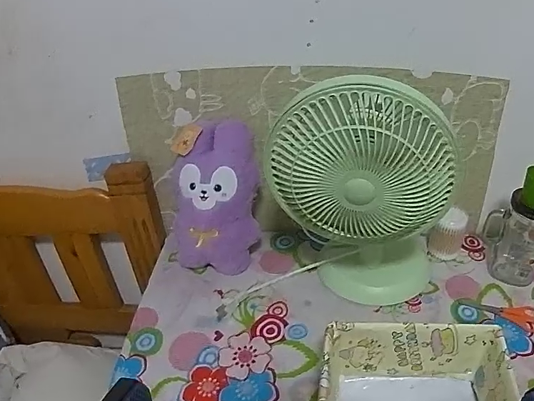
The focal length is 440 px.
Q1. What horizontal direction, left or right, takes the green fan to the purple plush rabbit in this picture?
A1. Left.

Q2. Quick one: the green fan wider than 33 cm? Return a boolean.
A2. False

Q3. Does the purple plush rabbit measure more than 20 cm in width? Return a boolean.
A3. False

